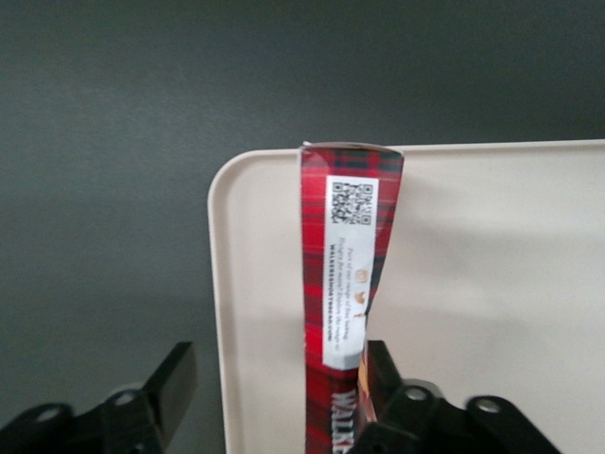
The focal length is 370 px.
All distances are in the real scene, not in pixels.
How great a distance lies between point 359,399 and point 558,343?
0.19m

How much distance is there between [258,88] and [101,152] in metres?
0.12

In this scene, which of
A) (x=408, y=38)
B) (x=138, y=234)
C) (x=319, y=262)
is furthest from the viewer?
(x=138, y=234)

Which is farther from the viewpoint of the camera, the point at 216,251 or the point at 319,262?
the point at 216,251

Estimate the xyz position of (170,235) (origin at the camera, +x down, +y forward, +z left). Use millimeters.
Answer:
(3, 253, 93)

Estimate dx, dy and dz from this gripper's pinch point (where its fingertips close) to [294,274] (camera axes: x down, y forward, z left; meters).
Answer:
(-0.023, 0.090, -0.005)

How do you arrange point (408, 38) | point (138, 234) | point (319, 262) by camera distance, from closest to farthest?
point (319, 262)
point (408, 38)
point (138, 234)

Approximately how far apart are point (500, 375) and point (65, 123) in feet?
1.14

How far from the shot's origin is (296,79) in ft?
0.78

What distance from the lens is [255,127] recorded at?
0.24 m

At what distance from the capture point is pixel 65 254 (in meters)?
0.26

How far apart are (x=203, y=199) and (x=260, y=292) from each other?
0.07 meters

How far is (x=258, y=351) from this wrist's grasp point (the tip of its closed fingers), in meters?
0.10

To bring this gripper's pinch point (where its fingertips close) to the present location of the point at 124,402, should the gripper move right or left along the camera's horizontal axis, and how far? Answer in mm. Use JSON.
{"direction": "left", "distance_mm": 41}

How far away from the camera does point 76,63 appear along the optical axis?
0.24 m

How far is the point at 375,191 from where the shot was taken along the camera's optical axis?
139 millimetres

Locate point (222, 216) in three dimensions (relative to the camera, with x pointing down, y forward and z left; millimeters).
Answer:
(-11, 246, 55)

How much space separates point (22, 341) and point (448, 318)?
30.7cm

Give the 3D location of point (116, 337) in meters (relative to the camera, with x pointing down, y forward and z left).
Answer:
(0.076, 0.264, 0.137)

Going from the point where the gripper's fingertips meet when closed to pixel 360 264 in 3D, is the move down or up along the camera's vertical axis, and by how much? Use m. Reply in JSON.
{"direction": "up", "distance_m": 0.040}

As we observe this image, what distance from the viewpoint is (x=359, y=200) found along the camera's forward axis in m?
0.14

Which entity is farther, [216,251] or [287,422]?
[287,422]

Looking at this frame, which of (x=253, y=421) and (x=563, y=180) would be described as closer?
(x=563, y=180)

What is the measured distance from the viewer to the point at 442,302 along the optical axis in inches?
9.93

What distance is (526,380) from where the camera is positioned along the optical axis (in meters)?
0.26

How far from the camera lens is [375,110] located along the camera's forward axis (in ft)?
0.78

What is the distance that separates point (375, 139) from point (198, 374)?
20.8 centimetres
